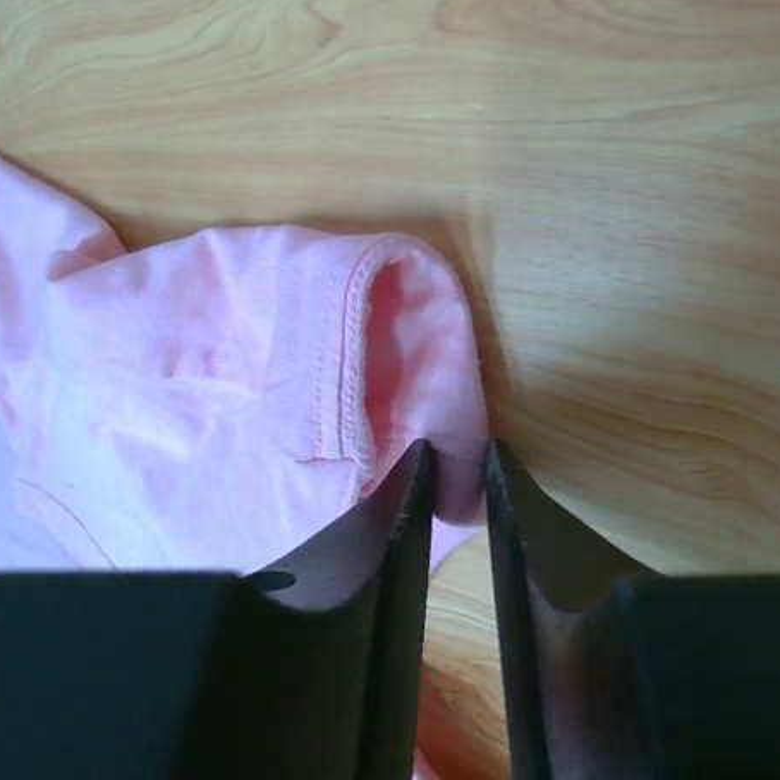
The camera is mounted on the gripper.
- For the pink cloth at pixel [181, 351], what's the left/right correction for the gripper (cm)? Format: JSON Use signs: + is right.
- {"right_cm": -7.9}
- Along the line the hand is pointing, how far ahead of the fingertips does the pink cloth at pixel [181, 351] lie (cm)? Format: JSON
- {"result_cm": 4.2}
